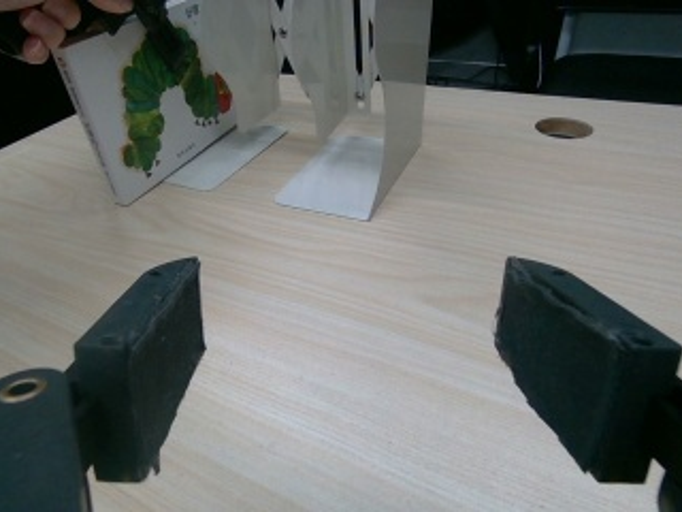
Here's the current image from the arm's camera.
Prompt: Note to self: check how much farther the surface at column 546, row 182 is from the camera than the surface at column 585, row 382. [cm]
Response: 29.6

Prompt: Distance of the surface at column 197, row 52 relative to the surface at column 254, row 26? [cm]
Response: 5.7

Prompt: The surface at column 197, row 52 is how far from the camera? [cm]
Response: 39.6

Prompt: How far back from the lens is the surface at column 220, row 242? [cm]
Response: 33.0

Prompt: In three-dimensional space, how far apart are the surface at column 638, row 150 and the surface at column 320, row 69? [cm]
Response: 27.6

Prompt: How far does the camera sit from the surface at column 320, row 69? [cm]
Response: 38.7

